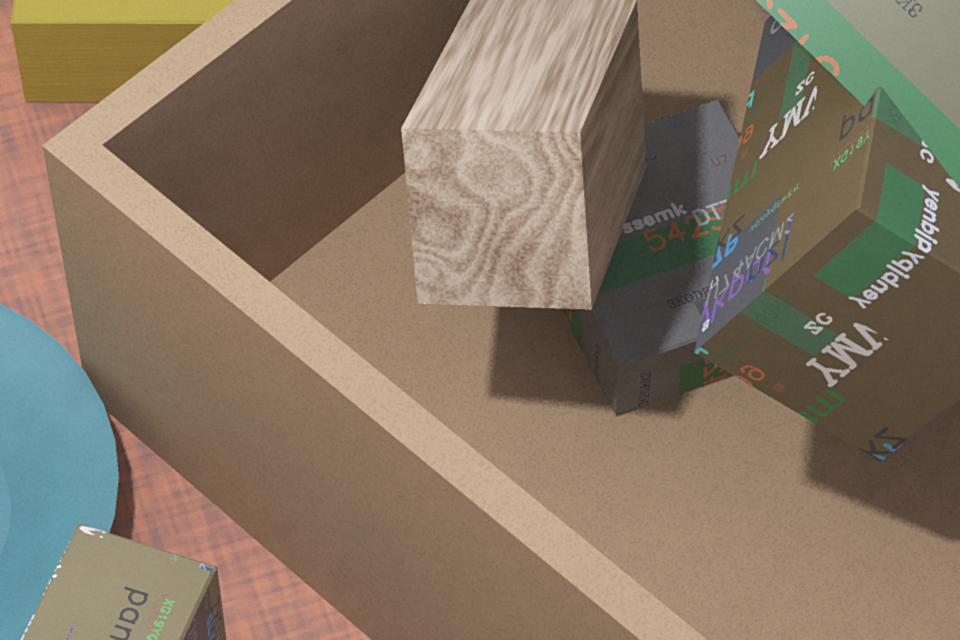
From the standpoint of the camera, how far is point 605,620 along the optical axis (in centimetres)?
81.1

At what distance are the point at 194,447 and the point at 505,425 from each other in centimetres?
9.4

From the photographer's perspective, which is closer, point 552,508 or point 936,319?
point 936,319

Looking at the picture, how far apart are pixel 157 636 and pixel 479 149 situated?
6.31 inches

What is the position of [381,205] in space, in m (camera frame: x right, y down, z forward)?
(-0.030, -0.035, 1.024)

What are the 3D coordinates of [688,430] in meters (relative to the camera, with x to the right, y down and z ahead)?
(0.061, 0.032, 0.977)

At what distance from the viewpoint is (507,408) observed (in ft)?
3.220

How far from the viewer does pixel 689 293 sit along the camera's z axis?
97.2 cm

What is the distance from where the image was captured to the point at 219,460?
940mm

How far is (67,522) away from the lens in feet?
3.105

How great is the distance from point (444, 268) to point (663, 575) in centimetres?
11.1

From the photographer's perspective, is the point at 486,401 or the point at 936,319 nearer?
the point at 936,319

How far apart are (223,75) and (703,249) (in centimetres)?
15.9

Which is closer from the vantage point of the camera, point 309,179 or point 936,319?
point 936,319

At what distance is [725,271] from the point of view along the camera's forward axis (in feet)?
2.970

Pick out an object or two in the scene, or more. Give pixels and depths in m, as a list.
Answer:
- block (526,153): 0.896 m

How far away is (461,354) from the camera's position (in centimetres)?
99.3

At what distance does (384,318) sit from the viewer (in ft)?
3.281
